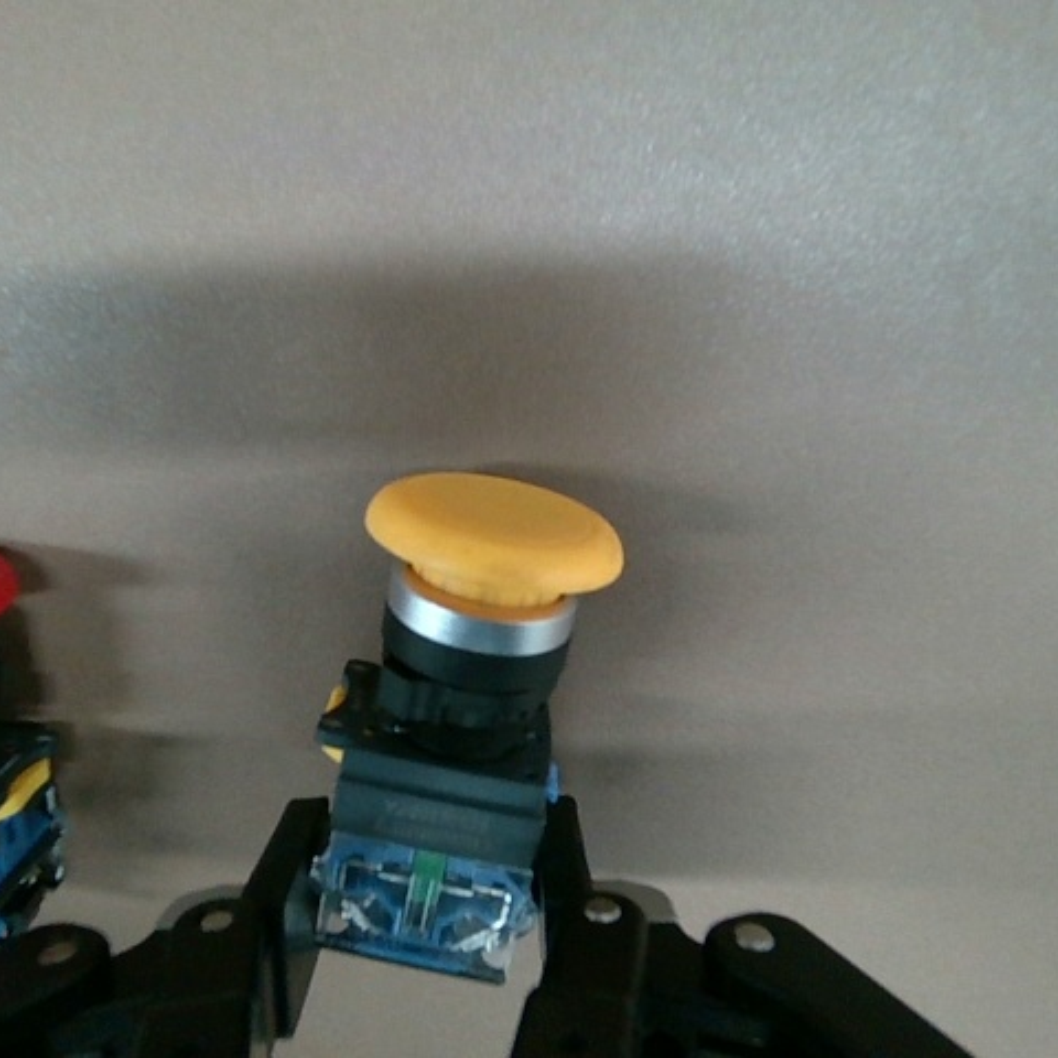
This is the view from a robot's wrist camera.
**What is the longest measurement of the yellow button at pixel 503,541?**
Around 4.1 centimeters, longest side.

**How far back from the lens is the yellow button at pixel 503,541?**
I'd say 13.0 centimeters.

